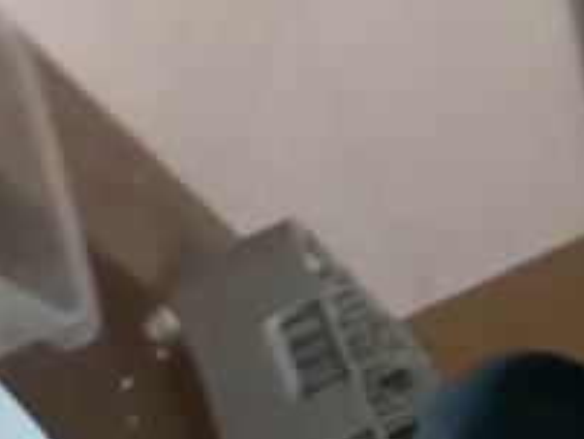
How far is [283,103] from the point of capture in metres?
0.812

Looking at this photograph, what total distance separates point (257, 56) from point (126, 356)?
30.4cm

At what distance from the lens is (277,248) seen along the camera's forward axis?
67.1cm

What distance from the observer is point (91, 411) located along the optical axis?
0.464m

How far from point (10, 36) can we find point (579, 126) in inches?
31.04

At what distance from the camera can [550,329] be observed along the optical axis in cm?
120.8

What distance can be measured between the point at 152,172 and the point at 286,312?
0.198 meters

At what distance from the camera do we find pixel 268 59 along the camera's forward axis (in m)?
0.760

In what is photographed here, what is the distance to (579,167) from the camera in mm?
1087

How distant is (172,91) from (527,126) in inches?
15.47

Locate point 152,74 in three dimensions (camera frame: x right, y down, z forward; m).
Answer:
(-0.108, -0.109, 0.727)

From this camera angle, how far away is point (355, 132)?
34.83 inches

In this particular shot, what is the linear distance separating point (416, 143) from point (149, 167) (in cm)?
28.1

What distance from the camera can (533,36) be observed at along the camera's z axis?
86.3cm

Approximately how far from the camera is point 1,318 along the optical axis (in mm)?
238

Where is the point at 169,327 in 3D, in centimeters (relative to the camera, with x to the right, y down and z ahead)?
(-8.4, 7.3, 63.3)

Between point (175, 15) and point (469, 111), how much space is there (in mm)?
343

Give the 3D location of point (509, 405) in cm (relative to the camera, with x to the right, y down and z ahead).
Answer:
(19.1, 16.8, 86.8)
